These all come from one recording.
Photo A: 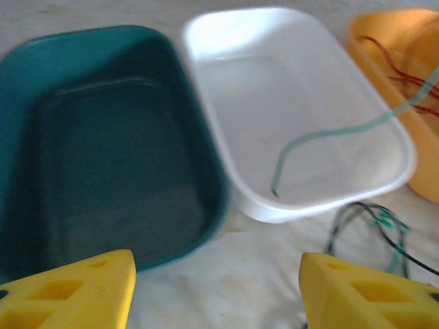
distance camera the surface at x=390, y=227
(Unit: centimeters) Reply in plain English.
The camera sees the surface at x=390, y=227 at a depth of 25.5 centimetres.
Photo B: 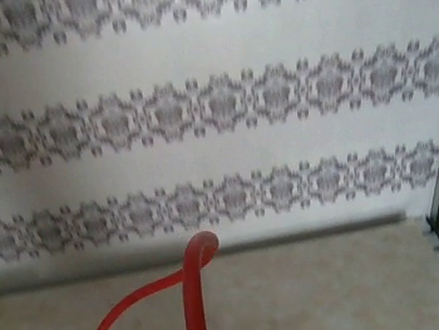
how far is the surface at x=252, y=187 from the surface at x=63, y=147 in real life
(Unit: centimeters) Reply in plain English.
distance from the surface at x=63, y=147 to the surface at x=252, y=187 is roughly 23.2 centimetres
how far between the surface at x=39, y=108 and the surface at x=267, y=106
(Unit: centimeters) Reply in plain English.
The distance separating the surface at x=39, y=108 and the surface at x=267, y=106 is roughly 24.7 centimetres.
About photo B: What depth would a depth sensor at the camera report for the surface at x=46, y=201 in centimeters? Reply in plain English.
Along the camera's viewing axis, the surface at x=46, y=201 is 58.3 centimetres out.
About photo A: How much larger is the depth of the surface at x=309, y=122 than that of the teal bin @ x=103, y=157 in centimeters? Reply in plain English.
The surface at x=309, y=122 sits deeper in the scene than the teal bin @ x=103, y=157, by 4.4 centimetres.
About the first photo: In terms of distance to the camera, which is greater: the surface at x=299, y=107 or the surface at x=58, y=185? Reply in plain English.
In terms of distance to the camera, between the surface at x=299, y=107 and the surface at x=58, y=185 the larger belongs to the surface at x=299, y=107.
